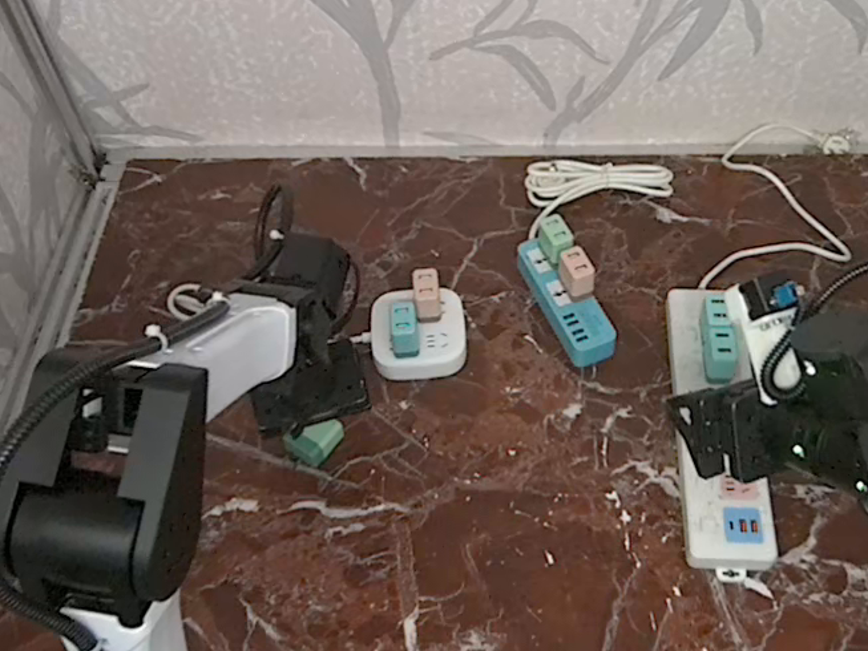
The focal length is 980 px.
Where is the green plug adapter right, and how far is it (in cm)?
(556, 238), 107.0 cm
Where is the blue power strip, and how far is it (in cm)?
(578, 328), 104.8 cm
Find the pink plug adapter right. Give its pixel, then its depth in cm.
(577, 271), 103.8 cm
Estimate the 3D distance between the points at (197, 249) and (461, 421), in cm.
39.6
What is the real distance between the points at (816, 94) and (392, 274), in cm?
57.9
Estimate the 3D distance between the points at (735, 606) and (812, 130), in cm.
64.5
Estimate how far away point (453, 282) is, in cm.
112.3
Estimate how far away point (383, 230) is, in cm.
117.6
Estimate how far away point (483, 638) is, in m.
0.867
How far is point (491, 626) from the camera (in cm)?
87.3
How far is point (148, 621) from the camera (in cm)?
54.6
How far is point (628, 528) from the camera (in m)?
0.932
